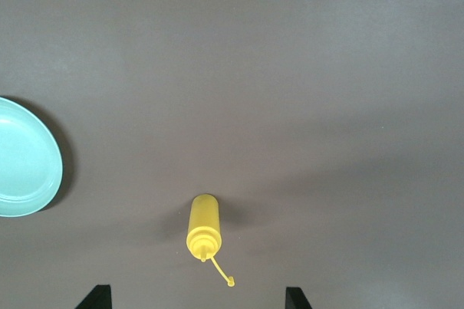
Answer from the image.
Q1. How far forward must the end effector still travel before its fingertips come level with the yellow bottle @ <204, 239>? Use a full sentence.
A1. Moving straight along its axis, the tool tip reaches the level of the yellow bottle @ <204, 239> after 9.0 inches.

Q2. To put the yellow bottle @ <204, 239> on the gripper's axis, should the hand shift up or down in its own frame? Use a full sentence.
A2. In the tool frame, the vertical direction toward the yellow bottle @ <204, 239> is down.

